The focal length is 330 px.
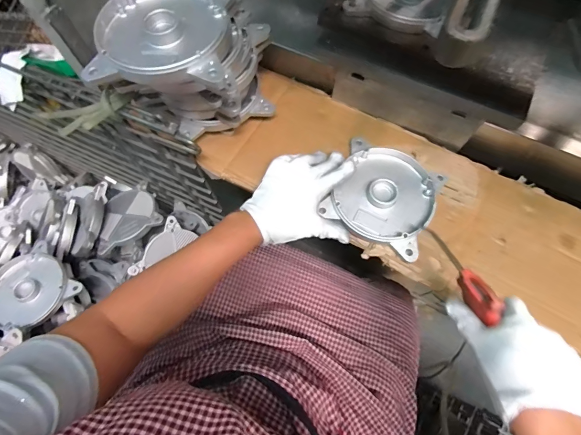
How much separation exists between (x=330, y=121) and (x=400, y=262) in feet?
0.78

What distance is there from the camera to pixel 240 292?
568 mm

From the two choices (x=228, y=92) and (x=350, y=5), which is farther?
(x=350, y=5)

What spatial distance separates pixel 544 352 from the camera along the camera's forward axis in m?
0.29

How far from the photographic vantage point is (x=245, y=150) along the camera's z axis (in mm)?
509

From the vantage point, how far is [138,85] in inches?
15.27

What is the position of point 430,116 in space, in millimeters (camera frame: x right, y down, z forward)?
(199, -144, 480)

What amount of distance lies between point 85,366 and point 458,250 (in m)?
0.44

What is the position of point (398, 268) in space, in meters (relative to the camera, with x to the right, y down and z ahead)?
(0.141, 0.067, 0.440)

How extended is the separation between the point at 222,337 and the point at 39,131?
0.71m

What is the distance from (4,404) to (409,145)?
1.712 feet

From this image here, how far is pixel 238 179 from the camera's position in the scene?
1.613 feet

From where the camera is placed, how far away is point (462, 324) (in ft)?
1.13

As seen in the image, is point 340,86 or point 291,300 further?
point 291,300

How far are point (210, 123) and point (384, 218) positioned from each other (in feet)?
0.92

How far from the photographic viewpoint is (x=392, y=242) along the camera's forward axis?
0.44m

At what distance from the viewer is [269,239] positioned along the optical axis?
0.43 m

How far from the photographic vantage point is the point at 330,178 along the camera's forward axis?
44.9 cm

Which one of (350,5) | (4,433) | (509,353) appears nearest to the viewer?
(4,433)

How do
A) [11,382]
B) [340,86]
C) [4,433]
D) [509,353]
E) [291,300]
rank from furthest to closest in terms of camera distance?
[291,300], [340,86], [509,353], [11,382], [4,433]

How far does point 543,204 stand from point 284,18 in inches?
18.53

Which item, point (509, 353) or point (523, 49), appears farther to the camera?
point (523, 49)

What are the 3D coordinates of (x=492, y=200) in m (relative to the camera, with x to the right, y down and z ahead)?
(0.281, -0.024, 0.472)
